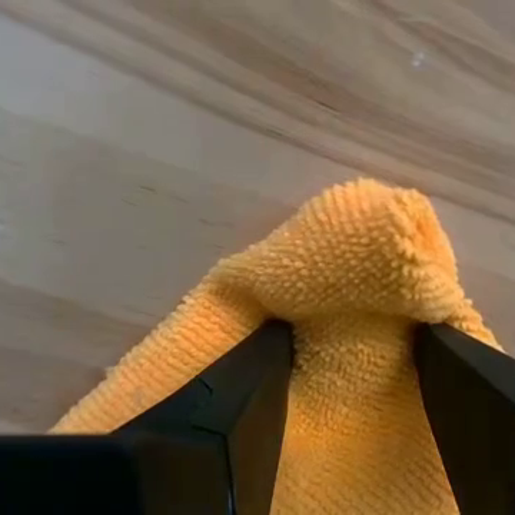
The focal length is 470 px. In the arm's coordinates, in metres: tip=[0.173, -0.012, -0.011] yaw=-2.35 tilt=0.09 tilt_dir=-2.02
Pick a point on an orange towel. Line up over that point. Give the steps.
Orange towel: pixel (341, 286)
Where the gripper would land: (358, 337)
Offset right in the image: about -0.006 m
Offset up in the image: about 0.017 m
Image right, in the arm's axes = (cos(yaw), sin(yaw)) = (cos(-2.35), sin(-2.35)) = (-0.703, -0.711)
Image up, in the arm's axes = (-sin(yaw), cos(yaw)) = (0.711, -0.703)
Move = offset right * image right + offset up * image up = -0.006 * (-0.703, -0.711) + 0.017 * (0.711, -0.703) = (0.016, -0.008) m
Target = tip + move = (0.173, -0.012) + (0.016, -0.008) = (0.189, -0.020) m
Length of the move = sqrt(0.016^2 + (-0.008)^2) = 0.018 m
Lined up already (within 0.02 m)? 0.018 < 0.02, so yes
